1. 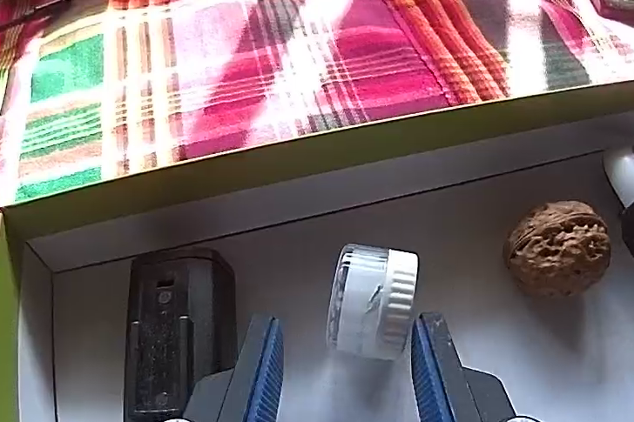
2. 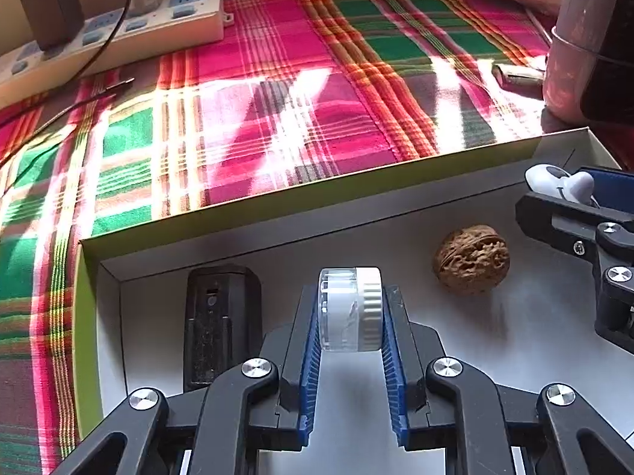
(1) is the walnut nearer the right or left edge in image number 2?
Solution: right
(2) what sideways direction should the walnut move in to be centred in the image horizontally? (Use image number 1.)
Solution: left
